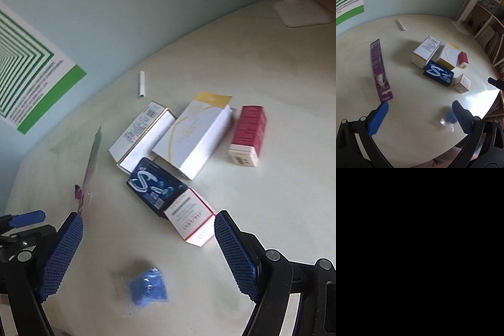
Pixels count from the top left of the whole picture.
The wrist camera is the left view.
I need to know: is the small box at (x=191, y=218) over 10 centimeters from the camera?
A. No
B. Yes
B
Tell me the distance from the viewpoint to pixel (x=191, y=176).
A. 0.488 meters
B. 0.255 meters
B
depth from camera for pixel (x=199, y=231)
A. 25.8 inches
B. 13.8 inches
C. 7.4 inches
C
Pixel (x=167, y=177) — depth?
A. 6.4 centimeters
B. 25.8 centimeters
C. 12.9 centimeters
B
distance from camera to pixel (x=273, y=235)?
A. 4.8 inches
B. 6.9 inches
B
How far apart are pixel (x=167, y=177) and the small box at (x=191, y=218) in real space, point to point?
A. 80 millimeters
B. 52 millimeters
A
